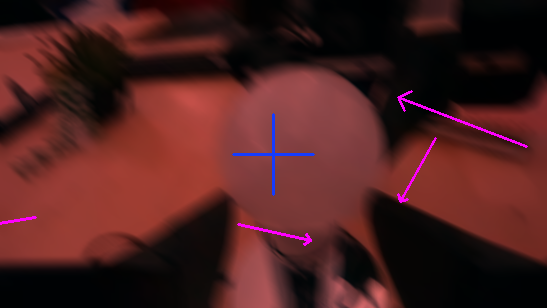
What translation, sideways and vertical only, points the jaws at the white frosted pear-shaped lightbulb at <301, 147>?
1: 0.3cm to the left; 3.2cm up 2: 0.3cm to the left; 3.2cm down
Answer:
1
